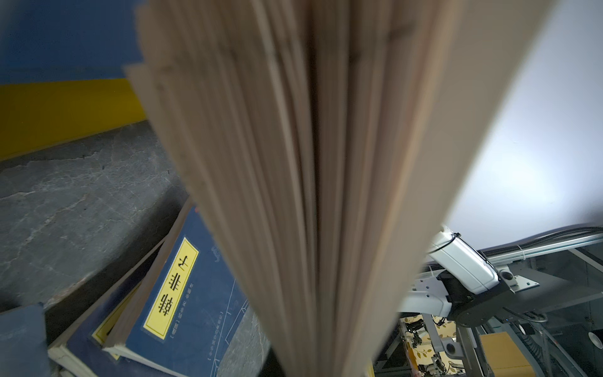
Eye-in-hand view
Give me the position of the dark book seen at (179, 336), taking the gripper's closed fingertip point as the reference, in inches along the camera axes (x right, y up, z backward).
(-5.0, -3.7, -4.8)

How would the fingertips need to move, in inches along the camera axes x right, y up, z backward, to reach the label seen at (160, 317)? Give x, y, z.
(-5.4, -2.6, -4.2)

